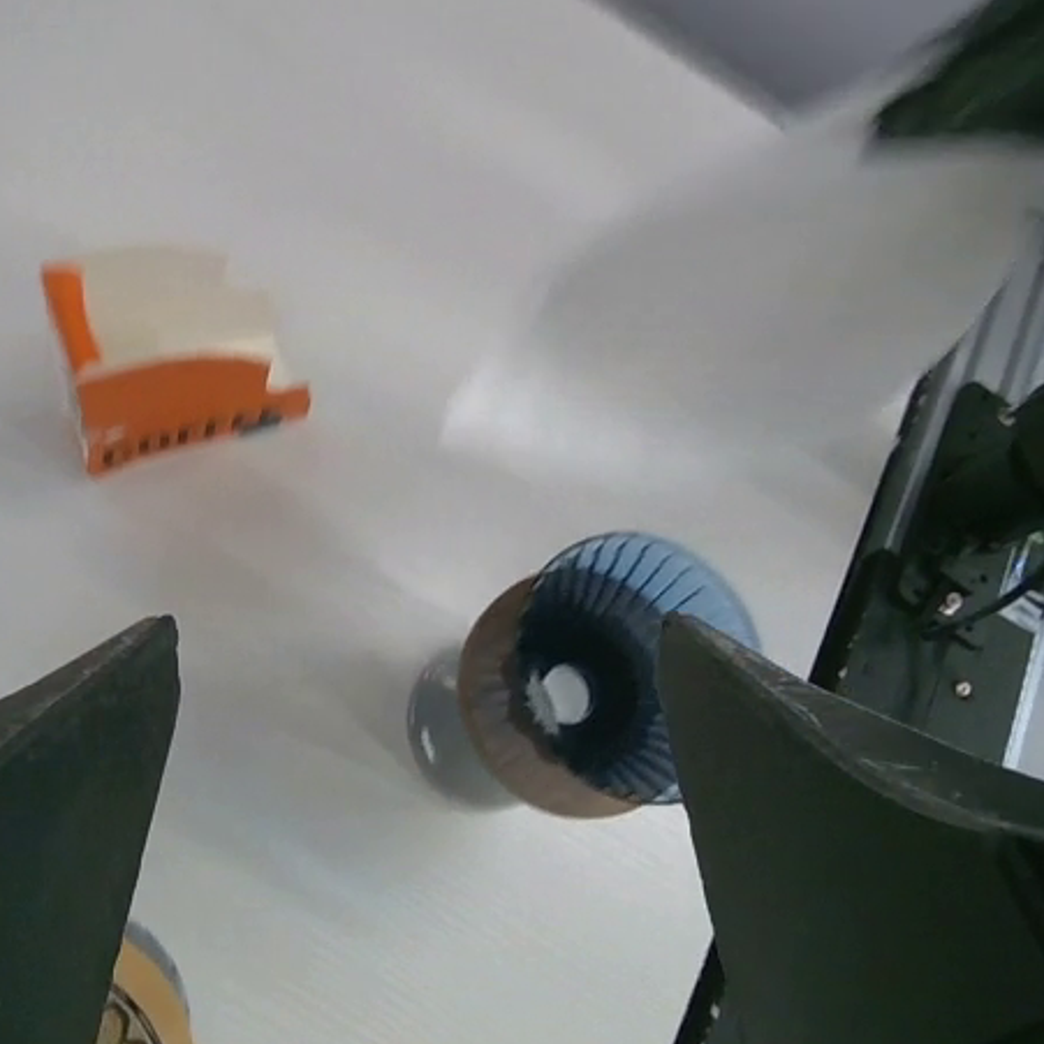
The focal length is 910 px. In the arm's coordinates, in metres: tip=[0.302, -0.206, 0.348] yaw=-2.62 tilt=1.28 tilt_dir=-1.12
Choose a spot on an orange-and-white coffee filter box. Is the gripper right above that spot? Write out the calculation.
Orange-and-white coffee filter box: pixel (170, 346)
Spot straight below the gripper: (285, 810)
Error right in the picture ≈ -0.067 m
Error up in the picture ≈ 0.183 m
Picture right, in the arm's axes = (cos(yaw), sin(yaw)) = (cos(-2.62), sin(-2.62)) = (-0.867, -0.498)
Picture up, in the arm's axes = (-sin(yaw), cos(yaw)) = (0.498, -0.867)
Move = error right * picture right + error up * picture up = -0.067 * (-0.867, -0.498) + 0.183 * (0.498, -0.867) = (0.149, -0.125) m
Target = tip + move = (0.302, -0.206) + (0.149, -0.125) = (0.451, -0.331) m
Length of the move = sqrt(0.149^2 + (-0.125)^2) = 0.194 m
Lined up (within 0.02 m)? 0.194 >= 0.02, so no
